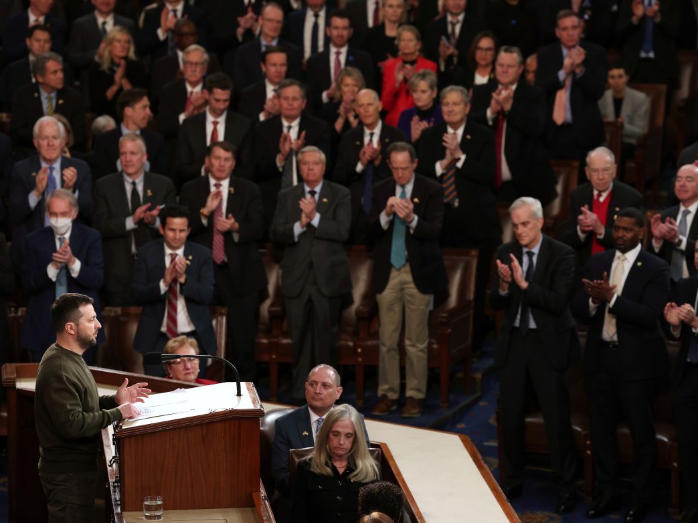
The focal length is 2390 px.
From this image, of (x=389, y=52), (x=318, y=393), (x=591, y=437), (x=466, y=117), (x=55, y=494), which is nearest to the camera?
(x=55, y=494)

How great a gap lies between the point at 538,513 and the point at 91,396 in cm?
434

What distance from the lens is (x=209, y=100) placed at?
52.3 ft

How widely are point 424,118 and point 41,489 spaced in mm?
6320

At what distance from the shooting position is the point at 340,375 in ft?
51.8

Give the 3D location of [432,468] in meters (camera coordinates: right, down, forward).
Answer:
(0.36, 0.89, 10.28)

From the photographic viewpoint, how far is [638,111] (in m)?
18.4

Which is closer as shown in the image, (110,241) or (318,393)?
(318,393)

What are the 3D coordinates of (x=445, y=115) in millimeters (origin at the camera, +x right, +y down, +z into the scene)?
(619, -940, 15361)

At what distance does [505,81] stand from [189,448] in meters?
8.49

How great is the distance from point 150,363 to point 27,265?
5.30m

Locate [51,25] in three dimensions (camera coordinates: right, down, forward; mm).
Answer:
(-2430, -1925, 19497)

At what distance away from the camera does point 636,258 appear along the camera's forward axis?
1245cm

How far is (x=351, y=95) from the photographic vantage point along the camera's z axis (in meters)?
16.5

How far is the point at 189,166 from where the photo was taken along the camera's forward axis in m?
15.9

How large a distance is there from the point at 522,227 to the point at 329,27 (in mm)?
5800

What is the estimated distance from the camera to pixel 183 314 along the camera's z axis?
13522mm

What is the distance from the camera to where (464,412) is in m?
14.9

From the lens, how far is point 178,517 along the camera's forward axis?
7.96 m

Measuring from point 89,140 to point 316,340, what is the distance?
3.93 metres

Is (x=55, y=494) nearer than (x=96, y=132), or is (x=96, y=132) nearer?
(x=55, y=494)

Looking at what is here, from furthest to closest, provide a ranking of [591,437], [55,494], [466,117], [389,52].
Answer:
1. [389,52]
2. [466,117]
3. [591,437]
4. [55,494]

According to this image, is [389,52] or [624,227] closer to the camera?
[624,227]
